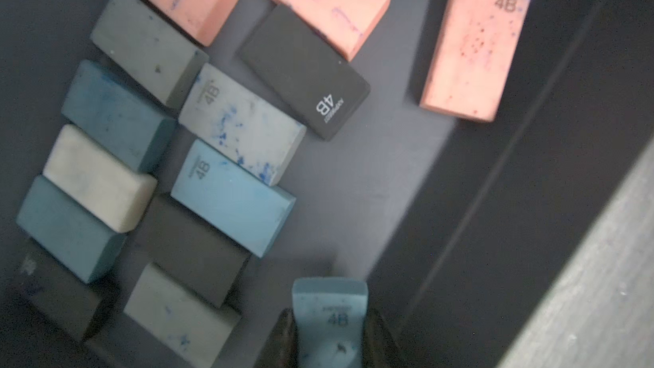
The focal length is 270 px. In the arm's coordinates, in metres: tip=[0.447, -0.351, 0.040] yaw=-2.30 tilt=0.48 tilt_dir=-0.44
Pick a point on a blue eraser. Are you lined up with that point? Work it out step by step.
Blue eraser: pixel (325, 359)
Spot straight below the gripper: (325, 326)
Offset right in the image ≈ 0.002 m
Offset up in the image ≈ -0.004 m
Image right, in the arm's axes = (cos(yaw), sin(yaw)) = (cos(-2.30), sin(-2.30)) = (-0.666, -0.746)
Image up, in the arm's axes = (-sin(yaw), cos(yaw)) = (0.746, -0.666)
Move = offset right · image right + offset up · image up = 0.002 · (-0.666, -0.746) + (-0.004) · (0.746, -0.666) = (-0.004, 0.001) m
Target = tip + move = (0.447, -0.351) + (-0.004, 0.001) = (0.443, -0.350) m
Length of the move = √((-0.004)² + 0.001²) = 0.004 m
Lined up (within 0.02 m)? 0.004 < 0.02, so yes
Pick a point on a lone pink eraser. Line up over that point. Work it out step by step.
Lone pink eraser: pixel (470, 44)
Spot straight below the gripper: (325, 326)
Offset right in the image ≈ 0.050 m
Offset up in the image ≈ 0.093 m
Image right, in the arm's axes = (cos(yaw), sin(yaw)) = (cos(-2.30), sin(-2.30)) = (-0.666, -0.746)
Image up, in the arm's axes = (-sin(yaw), cos(yaw)) = (0.746, -0.666)
Move = offset right · image right + offset up · image up = 0.050 · (-0.666, -0.746) + 0.093 · (0.746, -0.666) = (0.036, -0.099) m
Target = tip + move = (0.447, -0.351) + (0.036, -0.099) = (0.483, -0.450) m
Length of the move = √(0.036² + (-0.099)²) = 0.105 m
Lined up before moving (within 0.02 m)? 0.105 ≥ 0.02, so no
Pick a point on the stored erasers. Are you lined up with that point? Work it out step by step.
Stored erasers: pixel (201, 119)
Spot straight below the gripper: (325, 326)
Offset right in the image ≈ -0.048 m
Offset up in the image ≈ 0.071 m
Image right, in the arm's axes = (cos(yaw), sin(yaw)) = (cos(-2.30), sin(-2.30)) = (-0.666, -0.746)
Image up, in the arm's axes = (-sin(yaw), cos(yaw)) = (0.746, -0.666)
Move = offset right · image right + offset up · image up = -0.048 · (-0.666, -0.746) + 0.071 · (0.746, -0.666) = (0.085, -0.011) m
Target = tip + move = (0.447, -0.351) + (0.085, -0.011) = (0.532, -0.362) m
Length of the move = √(0.085² + (-0.011)²) = 0.086 m
Lined up (within 0.02 m)? 0.086 ≥ 0.02, so no
